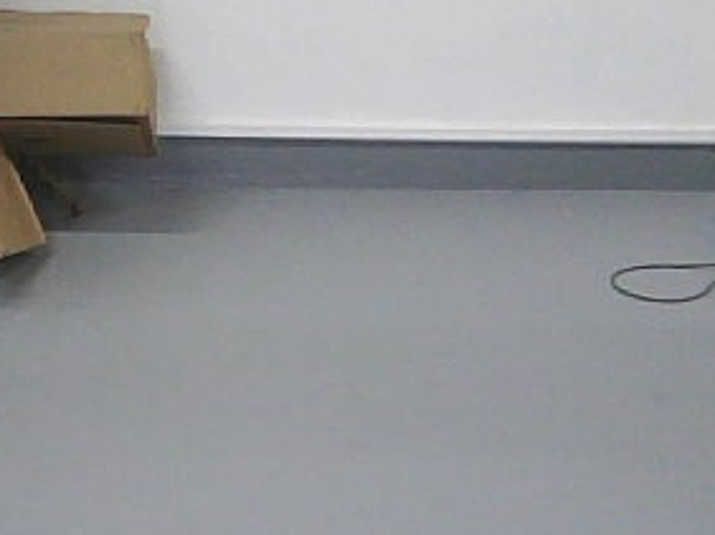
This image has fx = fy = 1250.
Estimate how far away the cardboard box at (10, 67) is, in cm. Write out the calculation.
Real span ≈ 24.5 cm
Edge pixels: (10, 13), (10, 145)
Apparent span = 145 − 13 = 132 px
Depth = focal length × real span / apparent span = 1250 × 24.5 / 132 = 232.0 cm
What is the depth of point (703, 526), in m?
1.65
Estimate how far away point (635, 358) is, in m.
2.04
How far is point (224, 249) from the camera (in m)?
2.36
